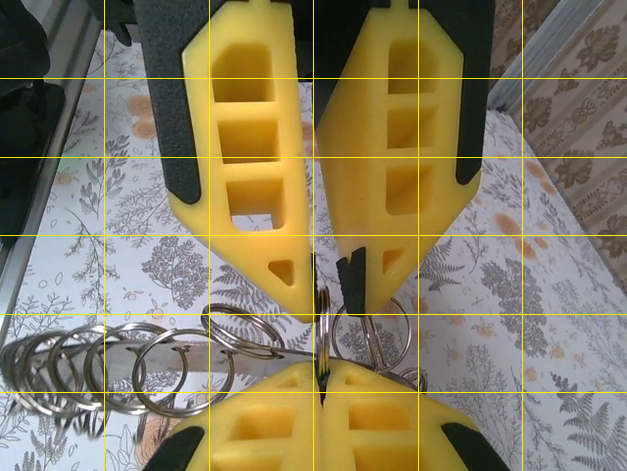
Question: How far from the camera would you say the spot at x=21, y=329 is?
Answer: 279 mm

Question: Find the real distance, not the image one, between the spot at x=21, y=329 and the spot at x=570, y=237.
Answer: 667 mm

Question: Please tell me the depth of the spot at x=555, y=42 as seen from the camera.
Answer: 684 mm

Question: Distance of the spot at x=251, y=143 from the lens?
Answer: 78 mm

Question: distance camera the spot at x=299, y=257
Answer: 79 mm

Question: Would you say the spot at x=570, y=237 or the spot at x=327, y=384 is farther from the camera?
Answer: The spot at x=570, y=237

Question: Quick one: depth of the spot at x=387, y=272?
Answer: 85 mm

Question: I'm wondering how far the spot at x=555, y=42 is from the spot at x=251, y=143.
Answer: 822 mm

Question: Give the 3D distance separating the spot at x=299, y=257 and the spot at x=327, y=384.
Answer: 27 mm

